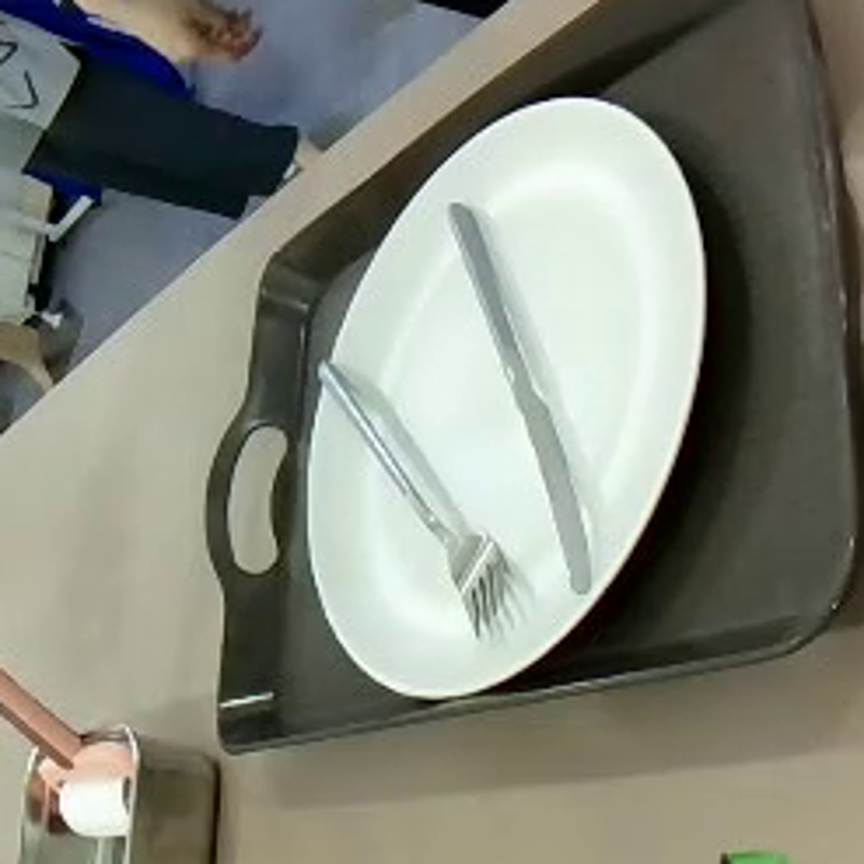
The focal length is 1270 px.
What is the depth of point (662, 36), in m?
0.49
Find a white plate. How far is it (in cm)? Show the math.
Position in the image: (578, 197)
Edges: (390, 688), (621, 110)
Span in the image = sqrt((621 - 390)^2 + (688 - 110)^2) = 622 px
Real span ≈ 25.5 cm
Distance = focal length * real span / span in the image = 1270 * 25.5 / 622 = 52.1 cm
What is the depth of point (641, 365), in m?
0.45
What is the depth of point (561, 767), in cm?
46.5
